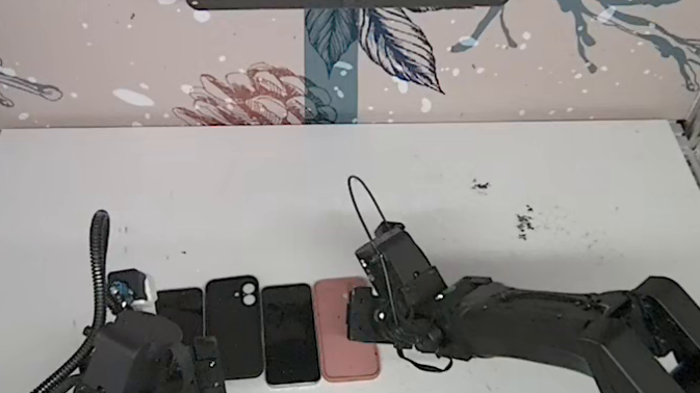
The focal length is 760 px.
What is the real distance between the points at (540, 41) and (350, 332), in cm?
58.7
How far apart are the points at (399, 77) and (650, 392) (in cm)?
78.9
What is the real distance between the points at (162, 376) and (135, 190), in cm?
59.3
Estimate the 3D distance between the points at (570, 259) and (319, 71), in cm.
48.1
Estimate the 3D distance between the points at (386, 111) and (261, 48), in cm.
24.2
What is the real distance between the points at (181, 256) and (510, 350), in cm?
55.1
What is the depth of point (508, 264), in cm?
107.1
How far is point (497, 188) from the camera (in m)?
1.180
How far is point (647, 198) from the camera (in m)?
1.163
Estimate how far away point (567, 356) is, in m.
0.610
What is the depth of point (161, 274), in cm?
106.4
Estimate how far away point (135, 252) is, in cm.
110.4
